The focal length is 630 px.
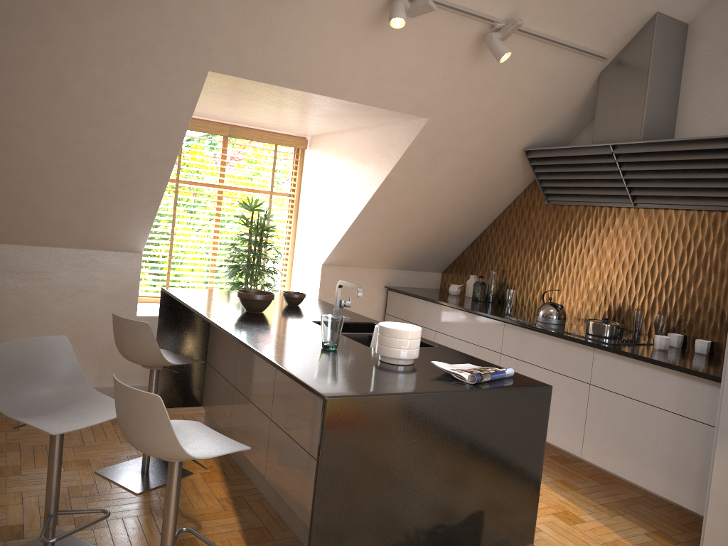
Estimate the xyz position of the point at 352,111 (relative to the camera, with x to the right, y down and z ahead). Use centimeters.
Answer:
(-8, -89, 416)

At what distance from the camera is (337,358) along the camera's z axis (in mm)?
2544

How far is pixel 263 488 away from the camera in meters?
3.30

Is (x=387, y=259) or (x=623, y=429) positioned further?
(x=387, y=259)

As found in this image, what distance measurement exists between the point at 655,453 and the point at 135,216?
3435 millimetres

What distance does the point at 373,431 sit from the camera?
2078 mm

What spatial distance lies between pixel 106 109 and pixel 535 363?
117 inches

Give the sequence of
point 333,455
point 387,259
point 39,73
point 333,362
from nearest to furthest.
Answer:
point 333,455 < point 333,362 < point 39,73 < point 387,259

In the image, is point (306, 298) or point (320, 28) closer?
point (320, 28)

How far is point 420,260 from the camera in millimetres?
5640

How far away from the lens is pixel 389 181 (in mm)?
4562

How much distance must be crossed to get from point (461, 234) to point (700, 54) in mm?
2258

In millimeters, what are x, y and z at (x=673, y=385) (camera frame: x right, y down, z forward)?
(1571, 708, 3196)

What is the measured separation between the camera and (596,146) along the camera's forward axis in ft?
13.3

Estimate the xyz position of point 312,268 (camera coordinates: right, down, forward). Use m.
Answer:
(-0.45, 0.19, 5.46)

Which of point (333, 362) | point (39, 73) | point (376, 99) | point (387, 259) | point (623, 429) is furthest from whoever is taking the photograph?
point (387, 259)

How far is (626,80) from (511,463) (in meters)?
2.64

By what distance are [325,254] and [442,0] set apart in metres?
2.48

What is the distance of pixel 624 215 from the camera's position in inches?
167

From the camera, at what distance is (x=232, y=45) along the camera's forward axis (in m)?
3.28

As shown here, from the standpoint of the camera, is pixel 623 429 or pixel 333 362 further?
pixel 623 429

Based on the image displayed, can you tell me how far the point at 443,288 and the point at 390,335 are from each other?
3.42 m

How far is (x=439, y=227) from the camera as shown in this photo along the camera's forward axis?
5.25 m
